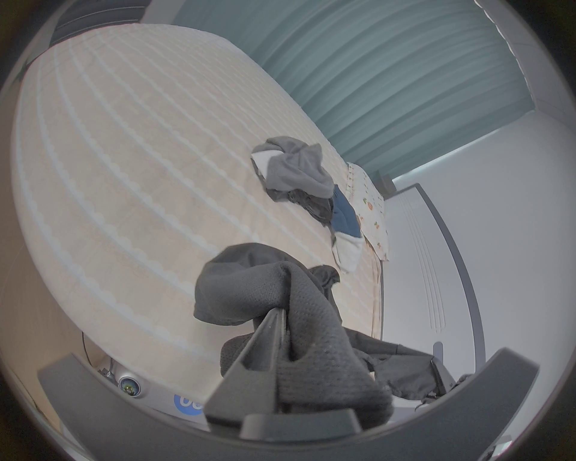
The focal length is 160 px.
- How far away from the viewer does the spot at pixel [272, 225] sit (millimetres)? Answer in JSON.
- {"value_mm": 373}
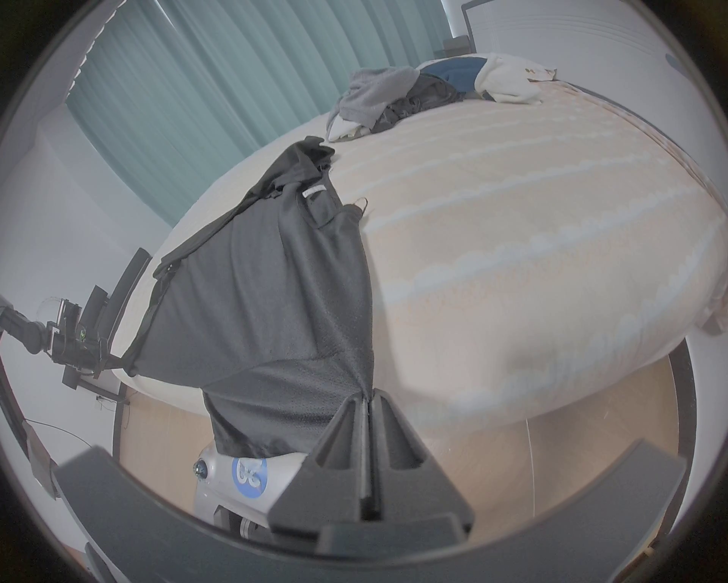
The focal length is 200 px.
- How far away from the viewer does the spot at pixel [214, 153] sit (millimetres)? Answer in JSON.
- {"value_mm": 1252}
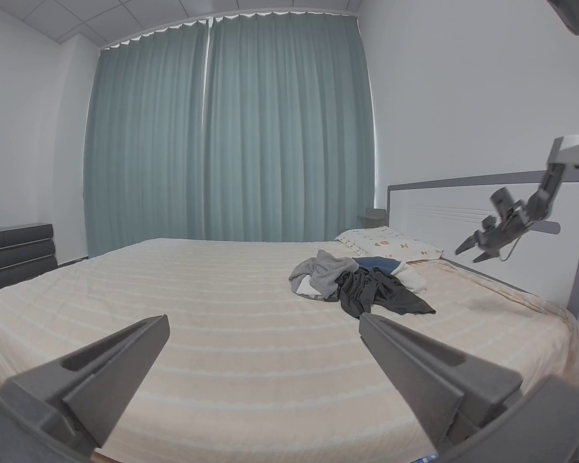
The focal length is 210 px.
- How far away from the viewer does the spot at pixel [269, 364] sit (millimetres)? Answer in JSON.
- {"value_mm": 394}
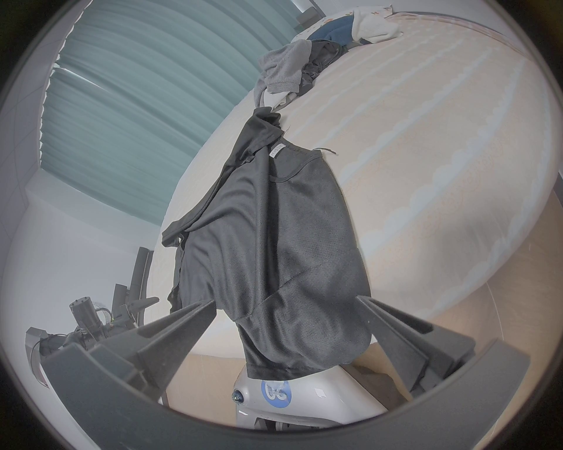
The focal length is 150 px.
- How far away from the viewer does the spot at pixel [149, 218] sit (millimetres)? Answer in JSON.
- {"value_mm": 2032}
